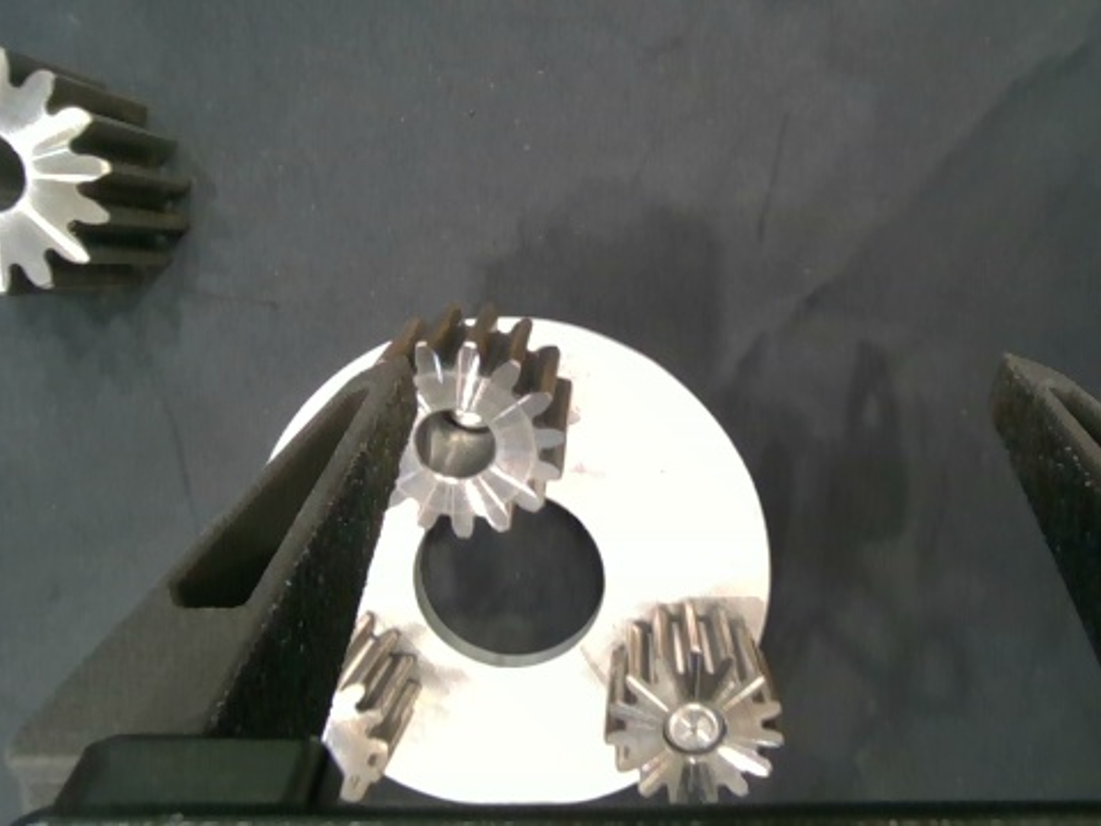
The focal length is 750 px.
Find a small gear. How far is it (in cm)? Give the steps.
Pixel: (30, 180)
Opposite edges: (38, 63), (38, 285)
Apparent span = 285 − 63 = 222 px
Real span ≈ 4.6 cm
Depth = focal length × real span / apparent span = 750 × 4.6 / 222 = 15.5 cm
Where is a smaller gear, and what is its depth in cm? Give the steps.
Pixel: (482, 455)
Opposite edges: (476, 319), (482, 516)
Apparent span = √((482 − 476)² + (516 − 319)²) = 197 px
Real span ≈ 3.9 cm
Depth = focal length × real span / apparent span = 750 × 3.9 / 197 = 14.8 cm
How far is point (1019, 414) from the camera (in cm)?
11.6
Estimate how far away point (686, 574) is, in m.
0.199
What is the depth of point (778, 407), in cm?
19.6
